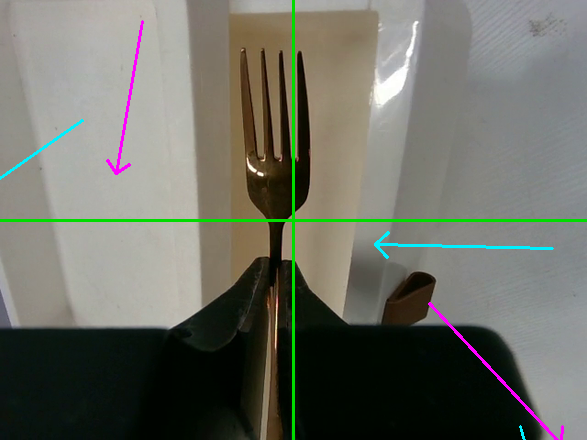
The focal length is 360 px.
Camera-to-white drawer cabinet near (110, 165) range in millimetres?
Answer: About 198 millimeters.
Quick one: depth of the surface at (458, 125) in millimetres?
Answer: About 307 millimeters.
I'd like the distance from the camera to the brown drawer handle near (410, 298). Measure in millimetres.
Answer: About 155 millimeters.
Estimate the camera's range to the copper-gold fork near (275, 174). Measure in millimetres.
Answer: About 134 millimeters.
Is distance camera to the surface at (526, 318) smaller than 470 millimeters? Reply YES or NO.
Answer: YES.
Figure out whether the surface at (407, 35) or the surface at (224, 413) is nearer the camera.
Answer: The surface at (224, 413).
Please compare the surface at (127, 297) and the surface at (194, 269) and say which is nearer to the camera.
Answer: The surface at (194, 269).
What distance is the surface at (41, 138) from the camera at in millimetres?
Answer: About 241 millimeters.
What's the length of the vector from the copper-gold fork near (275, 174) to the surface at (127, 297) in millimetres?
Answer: About 157 millimeters.
